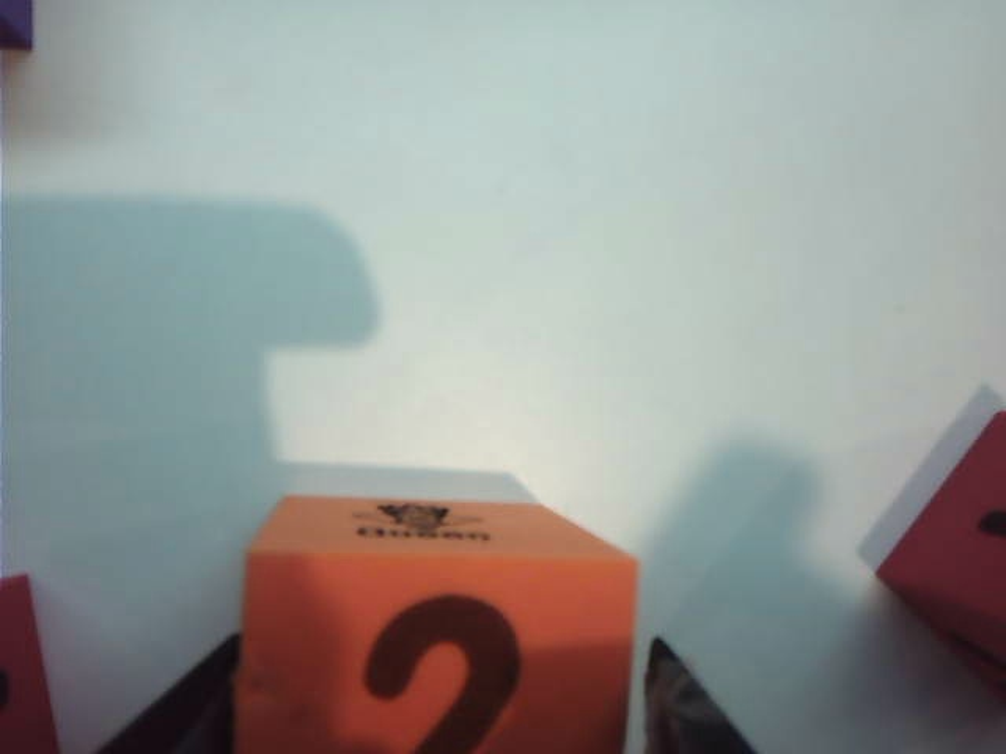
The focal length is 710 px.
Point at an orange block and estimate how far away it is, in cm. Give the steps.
Location: (414, 627)
Edge pixels: (244, 624), (632, 636)
Size in pixels = √((632 - 244)² + (636 - 624)²) = 388 px
True size ≈ 4.8 cm
Distance = focal length · true size / size in pixels = 710 · 4.8 / 388 = 8.8 cm
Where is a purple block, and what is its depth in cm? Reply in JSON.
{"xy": [11, 40], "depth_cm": 12.4}
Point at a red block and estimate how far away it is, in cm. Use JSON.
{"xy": [945, 566], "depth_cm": 14.8}
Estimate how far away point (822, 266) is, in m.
0.16
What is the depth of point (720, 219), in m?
0.16
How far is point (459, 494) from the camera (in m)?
0.14
